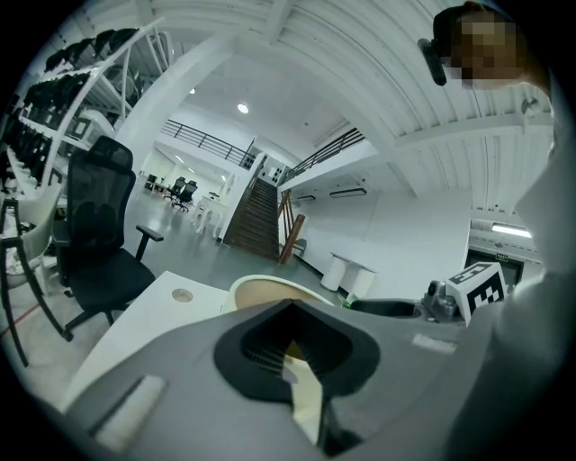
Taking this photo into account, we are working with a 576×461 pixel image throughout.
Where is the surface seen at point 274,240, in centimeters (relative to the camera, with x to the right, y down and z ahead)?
(-39.5, 21.2, 353.1)

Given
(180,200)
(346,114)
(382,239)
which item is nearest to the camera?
(346,114)

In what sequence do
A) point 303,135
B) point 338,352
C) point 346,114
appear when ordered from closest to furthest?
1. point 338,352
2. point 346,114
3. point 303,135

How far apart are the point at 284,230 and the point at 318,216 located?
1394mm

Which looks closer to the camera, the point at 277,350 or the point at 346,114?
the point at 277,350

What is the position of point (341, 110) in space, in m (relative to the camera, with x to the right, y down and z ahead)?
(0.608, -1.449, 1.224)

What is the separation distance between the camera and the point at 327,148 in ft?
11.094

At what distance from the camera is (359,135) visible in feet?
7.473

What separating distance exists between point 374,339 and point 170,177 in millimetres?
6237

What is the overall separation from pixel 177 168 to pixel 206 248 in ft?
14.438

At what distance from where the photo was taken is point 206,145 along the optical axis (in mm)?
4286

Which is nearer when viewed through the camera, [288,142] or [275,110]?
[275,110]

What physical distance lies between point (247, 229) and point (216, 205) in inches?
37.10

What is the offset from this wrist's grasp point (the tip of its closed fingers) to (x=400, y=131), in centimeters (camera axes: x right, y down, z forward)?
(146.4, -139.7, 114.1)

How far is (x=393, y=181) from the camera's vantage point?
7.297 ft

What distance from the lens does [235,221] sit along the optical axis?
2.654 metres

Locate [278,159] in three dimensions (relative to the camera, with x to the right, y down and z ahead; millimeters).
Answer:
(-519, -3306, 5697)

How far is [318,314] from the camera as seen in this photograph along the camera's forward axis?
3.09 inches

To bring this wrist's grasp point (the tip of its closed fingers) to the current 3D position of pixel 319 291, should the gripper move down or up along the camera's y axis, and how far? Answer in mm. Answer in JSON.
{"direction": "down", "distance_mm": 1009}

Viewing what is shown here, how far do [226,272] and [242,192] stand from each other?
1.605 metres

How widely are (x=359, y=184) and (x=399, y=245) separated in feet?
5.463

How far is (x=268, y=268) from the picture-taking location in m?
2.475

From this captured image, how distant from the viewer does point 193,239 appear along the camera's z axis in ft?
6.779

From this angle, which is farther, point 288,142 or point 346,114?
point 288,142

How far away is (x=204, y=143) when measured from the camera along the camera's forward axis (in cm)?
425.9

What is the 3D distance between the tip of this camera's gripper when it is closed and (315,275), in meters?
3.426

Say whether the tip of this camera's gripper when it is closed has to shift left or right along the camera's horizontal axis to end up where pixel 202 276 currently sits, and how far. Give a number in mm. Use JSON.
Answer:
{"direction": "left", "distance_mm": 957}
